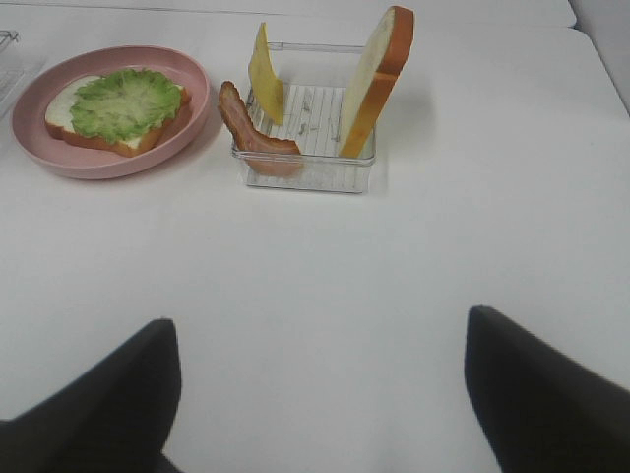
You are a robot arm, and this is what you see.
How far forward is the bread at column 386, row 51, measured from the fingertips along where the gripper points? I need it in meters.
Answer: Approx. 0.337 meters.
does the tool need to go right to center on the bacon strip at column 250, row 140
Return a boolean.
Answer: False
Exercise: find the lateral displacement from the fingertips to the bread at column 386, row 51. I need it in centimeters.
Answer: That's 6.7 centimeters right.
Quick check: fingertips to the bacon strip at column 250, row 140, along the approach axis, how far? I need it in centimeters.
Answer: Around 35.3 centimeters forward.
